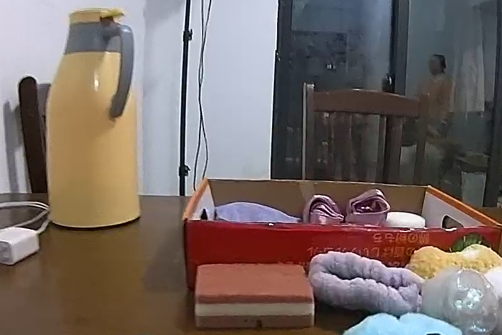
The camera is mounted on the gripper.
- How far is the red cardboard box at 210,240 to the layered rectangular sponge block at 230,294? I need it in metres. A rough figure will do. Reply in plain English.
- Measured in 3D, the distance from the red cardboard box at 210,240 to the layered rectangular sponge block at 230,294 is 0.08m.
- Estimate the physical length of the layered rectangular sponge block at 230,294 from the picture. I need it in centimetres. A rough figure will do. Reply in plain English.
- Measured along its longest side, the layered rectangular sponge block at 230,294 is about 10cm.
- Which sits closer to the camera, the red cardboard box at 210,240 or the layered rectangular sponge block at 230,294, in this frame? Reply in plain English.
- Measured from the camera, the closer of the red cardboard box at 210,240 and the layered rectangular sponge block at 230,294 is the layered rectangular sponge block.
